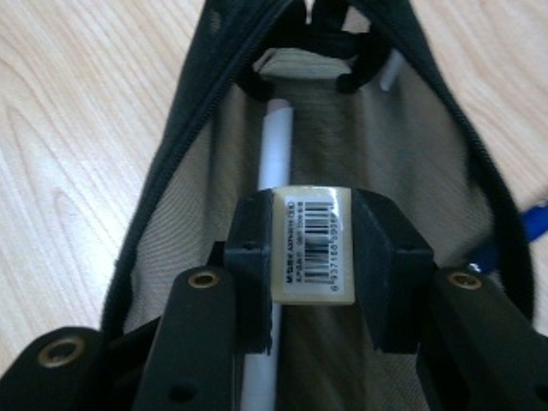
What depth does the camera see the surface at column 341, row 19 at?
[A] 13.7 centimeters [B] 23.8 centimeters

[A] 13.7 centimeters

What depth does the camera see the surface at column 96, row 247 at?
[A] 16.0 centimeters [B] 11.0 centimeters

[A] 16.0 centimeters

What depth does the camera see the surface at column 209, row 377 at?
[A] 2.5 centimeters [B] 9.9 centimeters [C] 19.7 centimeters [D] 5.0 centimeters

[D] 5.0 centimeters

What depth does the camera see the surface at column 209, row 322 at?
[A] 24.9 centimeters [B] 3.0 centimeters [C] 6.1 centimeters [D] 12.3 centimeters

[C] 6.1 centimeters

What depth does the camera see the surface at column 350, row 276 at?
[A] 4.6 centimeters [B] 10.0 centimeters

[B] 10.0 centimeters

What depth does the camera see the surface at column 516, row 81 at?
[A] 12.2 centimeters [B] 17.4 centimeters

[B] 17.4 centimeters

